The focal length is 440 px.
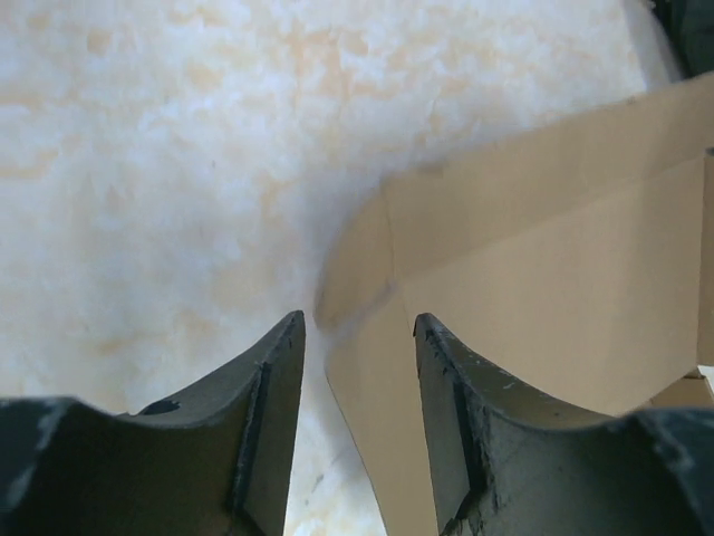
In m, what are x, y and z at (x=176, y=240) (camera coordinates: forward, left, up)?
(0.310, 0.133, 0.020)

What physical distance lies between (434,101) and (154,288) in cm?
29.1

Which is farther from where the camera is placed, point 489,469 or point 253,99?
point 253,99

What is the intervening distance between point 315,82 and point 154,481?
14.41 inches

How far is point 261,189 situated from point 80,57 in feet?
0.510

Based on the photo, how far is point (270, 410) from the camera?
96 mm

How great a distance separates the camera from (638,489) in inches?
1.43

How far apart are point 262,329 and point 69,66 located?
23.1 centimetres

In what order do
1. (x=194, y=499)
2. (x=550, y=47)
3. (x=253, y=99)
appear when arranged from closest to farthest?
(x=194, y=499) < (x=253, y=99) < (x=550, y=47)

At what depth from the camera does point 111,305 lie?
290 mm

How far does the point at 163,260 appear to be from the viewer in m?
0.305

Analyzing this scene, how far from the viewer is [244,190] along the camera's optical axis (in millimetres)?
332

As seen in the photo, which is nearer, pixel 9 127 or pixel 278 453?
pixel 278 453

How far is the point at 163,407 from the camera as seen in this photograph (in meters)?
0.074

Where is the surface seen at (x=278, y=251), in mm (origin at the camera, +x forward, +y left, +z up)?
(334, 64, 13)

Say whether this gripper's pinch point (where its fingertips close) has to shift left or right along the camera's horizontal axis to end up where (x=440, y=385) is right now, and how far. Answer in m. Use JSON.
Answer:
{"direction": "right", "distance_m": 0.018}

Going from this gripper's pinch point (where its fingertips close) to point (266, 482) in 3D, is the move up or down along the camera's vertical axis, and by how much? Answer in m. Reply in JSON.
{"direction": "down", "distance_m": 0.027}

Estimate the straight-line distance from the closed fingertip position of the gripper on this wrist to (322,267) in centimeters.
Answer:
19.8

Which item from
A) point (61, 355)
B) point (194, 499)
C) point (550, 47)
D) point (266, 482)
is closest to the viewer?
point (194, 499)

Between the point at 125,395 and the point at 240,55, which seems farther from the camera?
the point at 240,55

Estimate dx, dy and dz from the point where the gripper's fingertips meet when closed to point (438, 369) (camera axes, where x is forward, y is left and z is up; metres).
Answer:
(-0.041, -0.018, -0.006)

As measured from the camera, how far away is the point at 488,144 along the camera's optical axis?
41.9cm

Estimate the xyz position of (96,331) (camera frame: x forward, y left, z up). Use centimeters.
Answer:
(28.4, 17.5, -4.1)

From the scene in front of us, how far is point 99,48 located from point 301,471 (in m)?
0.340

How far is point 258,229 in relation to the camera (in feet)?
1.087

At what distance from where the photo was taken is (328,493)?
31.7 cm

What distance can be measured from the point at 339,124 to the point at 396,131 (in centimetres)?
5.3
